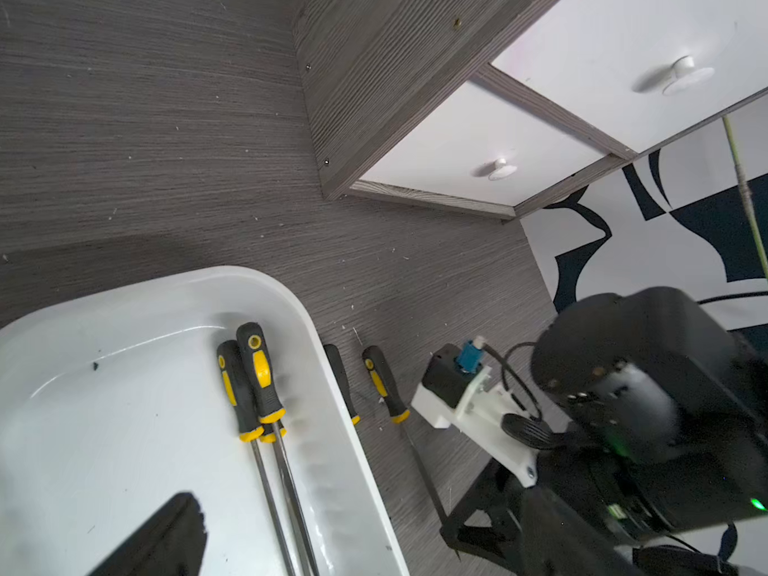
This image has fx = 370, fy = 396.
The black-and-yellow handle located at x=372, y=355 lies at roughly 321 millimetres from the camera.
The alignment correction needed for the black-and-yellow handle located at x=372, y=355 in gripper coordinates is 16 millimetres right and 94 millimetres down.
